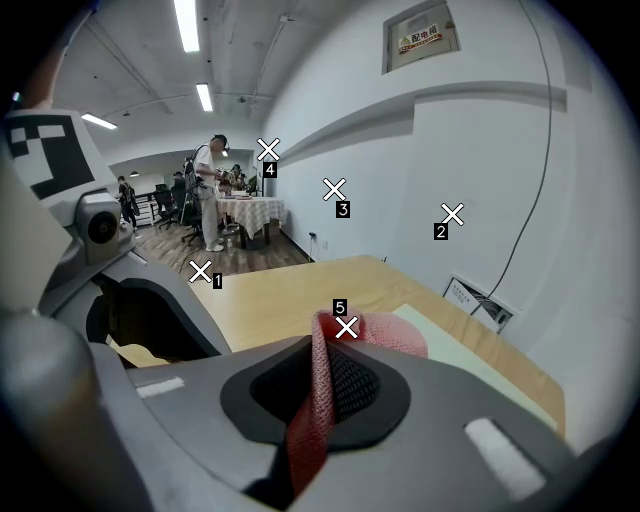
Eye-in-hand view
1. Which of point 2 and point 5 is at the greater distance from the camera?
point 2
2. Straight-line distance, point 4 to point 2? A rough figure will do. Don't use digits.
three hundred sixty-three centimetres
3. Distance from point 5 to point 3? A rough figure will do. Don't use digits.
one hundred thirty-eight centimetres
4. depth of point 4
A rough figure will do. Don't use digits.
two hundred eighty centimetres
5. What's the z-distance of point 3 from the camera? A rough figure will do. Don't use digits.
one hundred thirty centimetres
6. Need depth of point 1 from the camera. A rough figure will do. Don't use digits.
one hundred fifty-five centimetres
